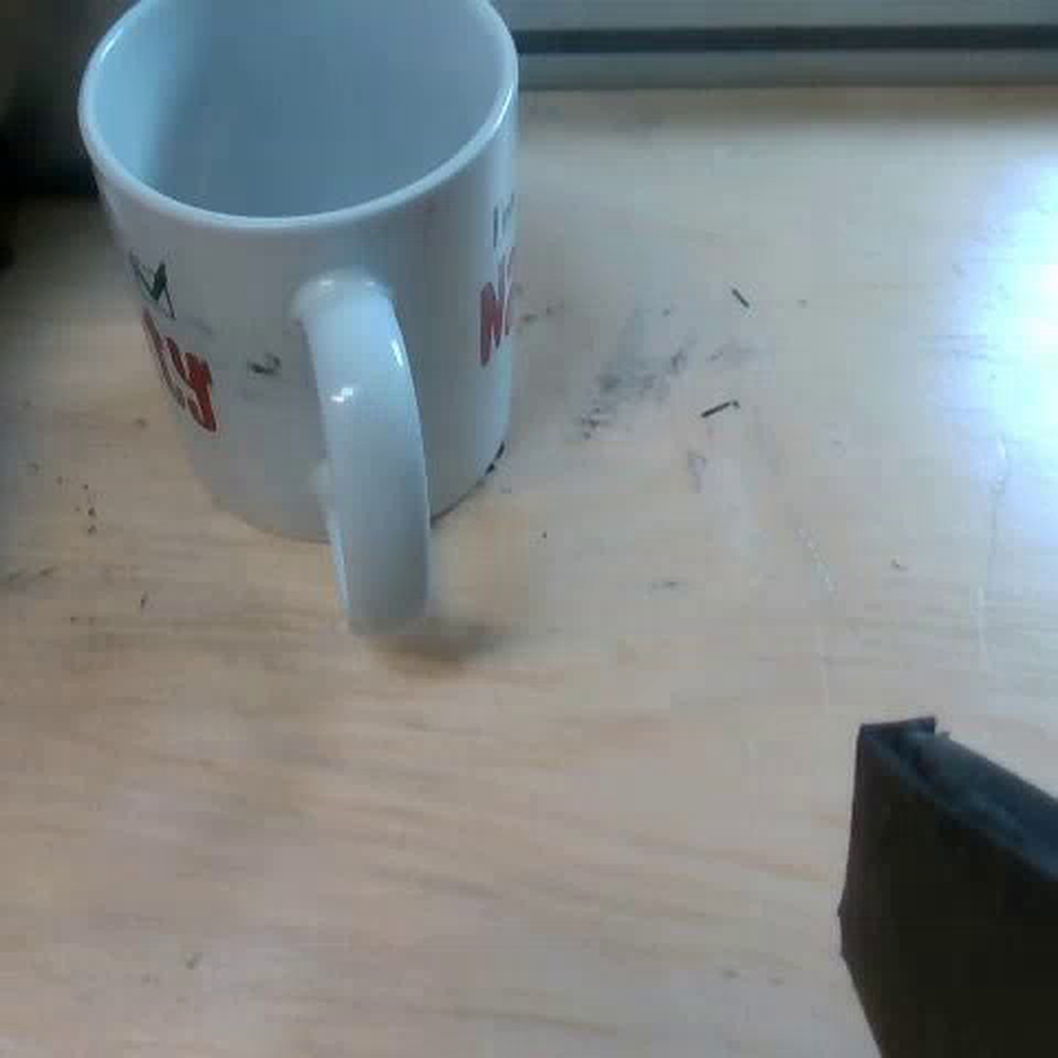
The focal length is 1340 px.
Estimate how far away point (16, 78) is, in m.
0.357
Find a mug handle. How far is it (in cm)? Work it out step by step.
Position in the image: (375, 463)
Edge pixels: (345, 272), (393, 633)
Size in pixels = sqrt((393 - 345)^2 + (633 - 272)^2) = 364 px
True size: about 6.8 cm
Distance = focal length * true size / size in pixels = 1340 * 6.8 / 364 = 25.0 cm
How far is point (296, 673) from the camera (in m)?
0.290
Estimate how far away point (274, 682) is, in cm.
29.0
